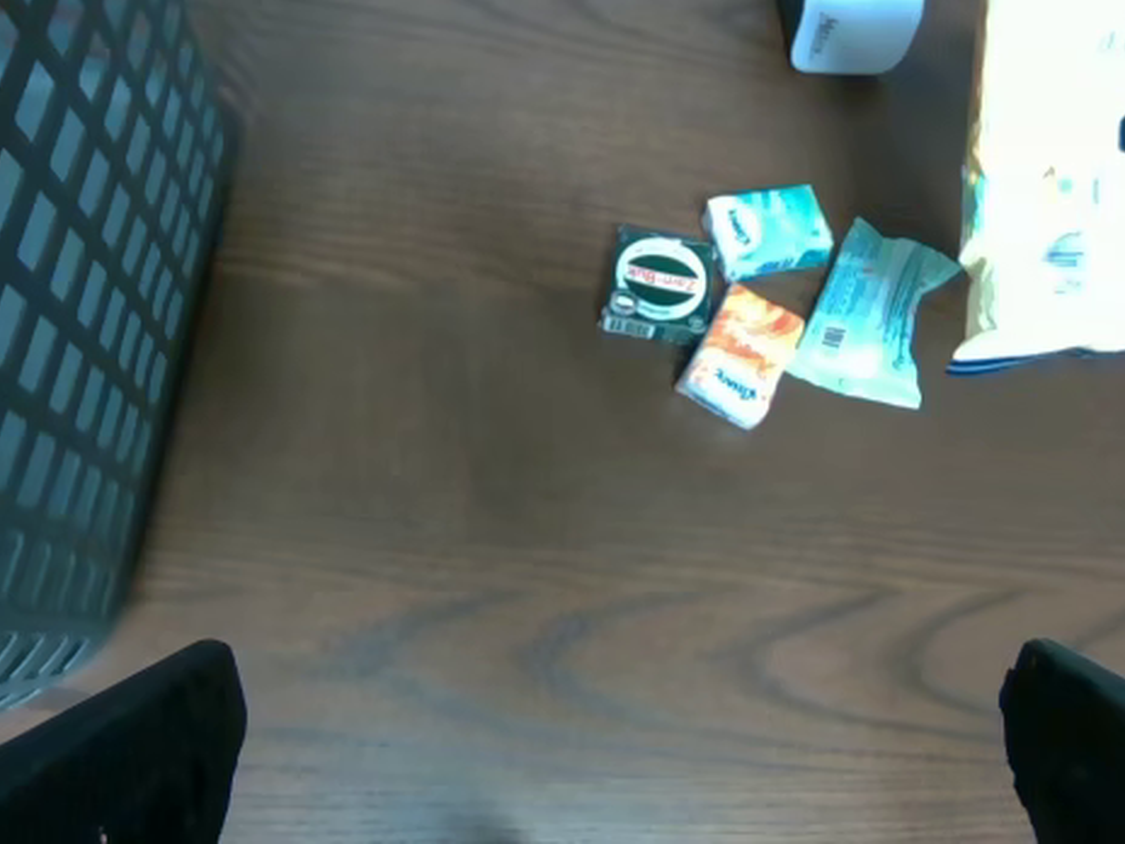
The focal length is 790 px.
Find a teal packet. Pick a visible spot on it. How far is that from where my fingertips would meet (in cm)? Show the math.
Where the fingertips would meet: at (609, 687), depth ≈ 9.5 cm
Teal packet: at (857, 345), depth ≈ 47.4 cm
Forward = object depth - fingertip depth = 47.4 - 9.5 = 37.9 cm
Right of the fingertips ≈ 14.5 cm
Down from the fingertips ≈ -7.2 cm
Distance = sqrt(forward^2 + right^2 + down^2) = sqrt(37.9^2 + 14.5^2 + (-7.2)^2) = 41.2 cm
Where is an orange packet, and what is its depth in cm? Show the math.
Pixel: (747, 348)
Opposite edges: (706, 336), (778, 376)
Size in the image = sqrt((778 - 706)^2 + (376 - 336)^2) = 82 px
True size ≈ 4.9 cm
Distance = focal length * true size / size in the image = 790 * 4.9 / 82 = 47.2 cm
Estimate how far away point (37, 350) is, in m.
0.273
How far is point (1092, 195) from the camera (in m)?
0.304
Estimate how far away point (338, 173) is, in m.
0.501
